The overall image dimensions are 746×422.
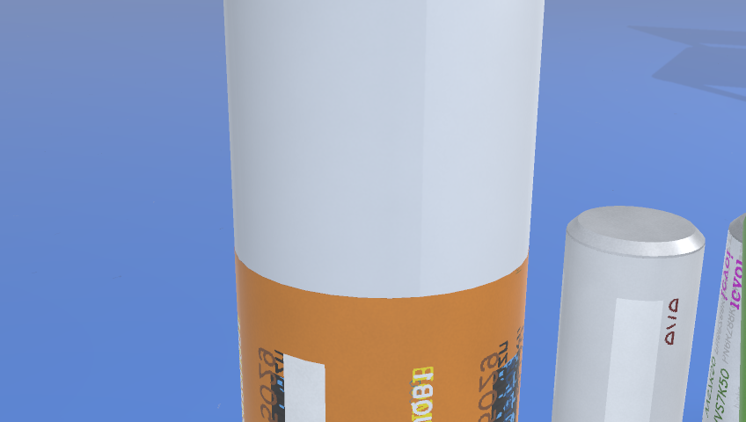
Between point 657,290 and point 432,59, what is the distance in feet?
0.546

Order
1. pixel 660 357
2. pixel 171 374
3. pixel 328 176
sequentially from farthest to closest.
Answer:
pixel 171 374 > pixel 660 357 > pixel 328 176

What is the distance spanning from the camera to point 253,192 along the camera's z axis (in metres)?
0.232

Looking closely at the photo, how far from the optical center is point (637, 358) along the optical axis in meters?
0.337

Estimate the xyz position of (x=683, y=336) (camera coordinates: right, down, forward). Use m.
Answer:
(0.121, 0.049, 0.340)

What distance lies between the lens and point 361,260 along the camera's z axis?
0.724 feet

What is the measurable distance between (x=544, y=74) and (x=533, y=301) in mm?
1011

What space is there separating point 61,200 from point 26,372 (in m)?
0.344

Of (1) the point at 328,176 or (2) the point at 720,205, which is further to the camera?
(2) the point at 720,205

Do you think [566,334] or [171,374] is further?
[171,374]

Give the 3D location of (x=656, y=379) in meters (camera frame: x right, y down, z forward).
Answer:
(0.110, 0.065, 0.340)

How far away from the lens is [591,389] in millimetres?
348

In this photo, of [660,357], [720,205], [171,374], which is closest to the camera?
[660,357]

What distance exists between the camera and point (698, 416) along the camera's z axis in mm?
464

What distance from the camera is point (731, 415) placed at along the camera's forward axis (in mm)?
393

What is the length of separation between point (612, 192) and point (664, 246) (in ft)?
1.797

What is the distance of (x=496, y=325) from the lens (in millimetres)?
240

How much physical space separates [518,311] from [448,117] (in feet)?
0.224

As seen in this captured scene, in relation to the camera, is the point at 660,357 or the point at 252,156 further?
the point at 660,357

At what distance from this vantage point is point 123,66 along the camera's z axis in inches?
63.42

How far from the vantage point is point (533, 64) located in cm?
22.9

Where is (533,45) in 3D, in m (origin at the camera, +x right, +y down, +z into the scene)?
(0.041, -0.043, 0.227)

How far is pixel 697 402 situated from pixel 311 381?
315mm
